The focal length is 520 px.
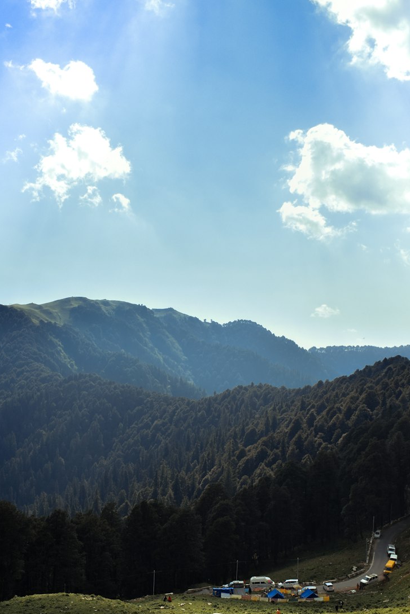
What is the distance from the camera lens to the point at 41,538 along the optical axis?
243ft

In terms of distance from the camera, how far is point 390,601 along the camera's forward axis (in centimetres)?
5326

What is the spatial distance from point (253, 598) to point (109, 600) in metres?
30.2

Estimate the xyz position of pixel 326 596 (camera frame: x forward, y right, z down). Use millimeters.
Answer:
(62686, 15362, 36978)

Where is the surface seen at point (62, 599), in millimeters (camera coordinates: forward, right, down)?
(42670, -12265, 25268)

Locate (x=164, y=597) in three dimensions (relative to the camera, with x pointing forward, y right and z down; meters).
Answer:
(67.83, -5.61, 40.07)

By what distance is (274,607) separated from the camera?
193ft

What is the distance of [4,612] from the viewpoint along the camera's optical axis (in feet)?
119

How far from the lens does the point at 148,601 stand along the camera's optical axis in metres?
66.0

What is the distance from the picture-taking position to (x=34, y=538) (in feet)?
238

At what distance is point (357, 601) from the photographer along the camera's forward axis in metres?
56.0

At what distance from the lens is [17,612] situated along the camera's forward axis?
35.9 metres

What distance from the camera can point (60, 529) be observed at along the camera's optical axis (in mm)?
75473

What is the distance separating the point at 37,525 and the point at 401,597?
5111 cm
